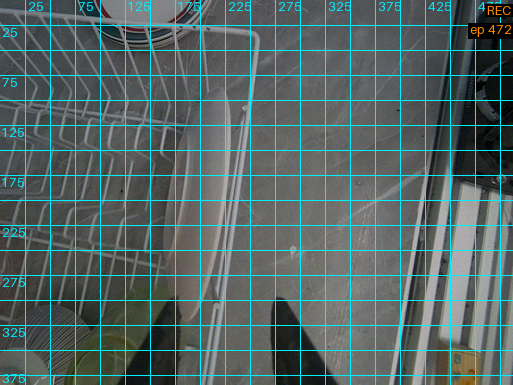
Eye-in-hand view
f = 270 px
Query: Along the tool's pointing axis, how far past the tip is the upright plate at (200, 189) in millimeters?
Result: About 86 mm.
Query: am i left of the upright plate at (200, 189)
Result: No.
